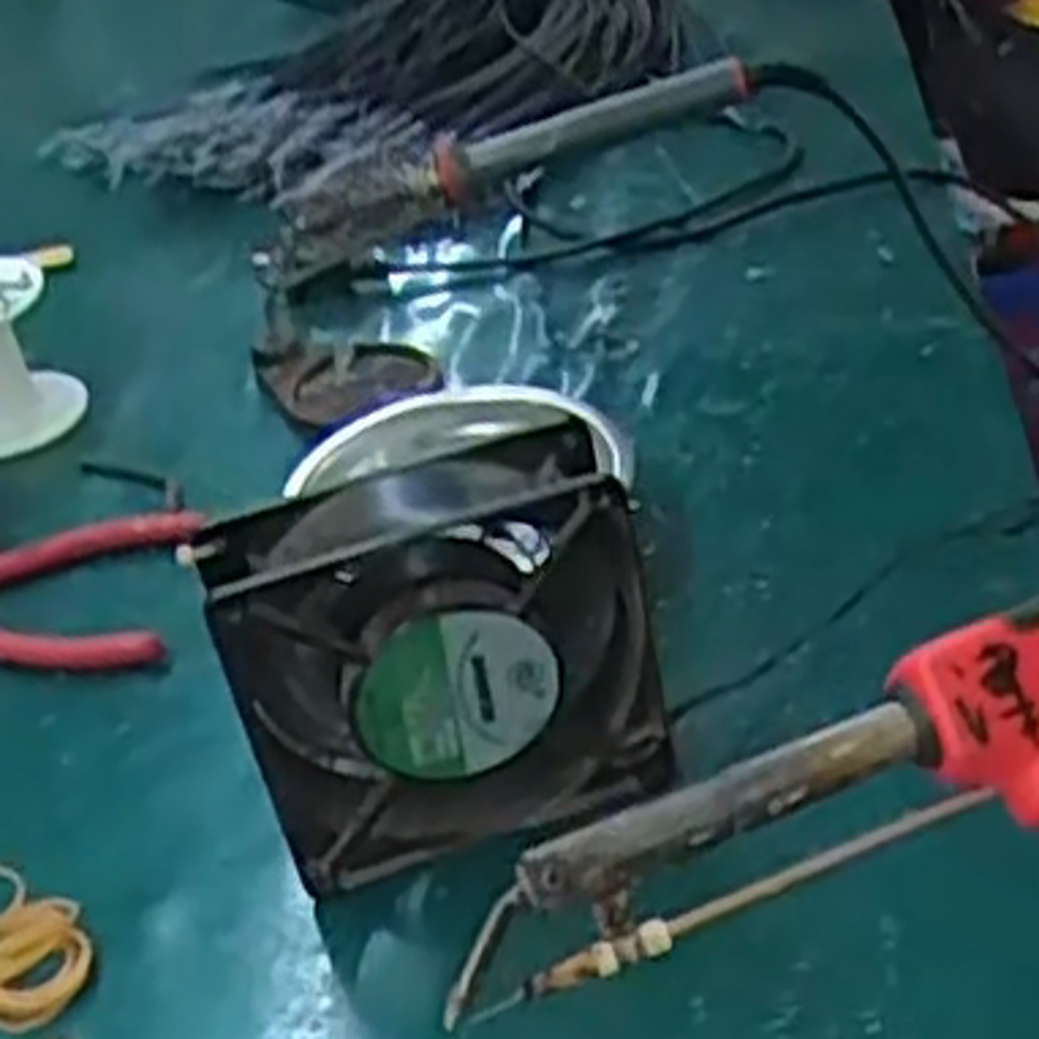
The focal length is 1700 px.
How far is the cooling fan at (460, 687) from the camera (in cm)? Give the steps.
Edges: (239, 718), (648, 591)
Actual span ≈ 13.1 cm
Apparent span = sqrt((648 - 239)^2 + (718 - 591)^2) = 428 px
Depth = focal length * actual span / apparent span = 1700 * 13.1 / 428 = 52.0 cm
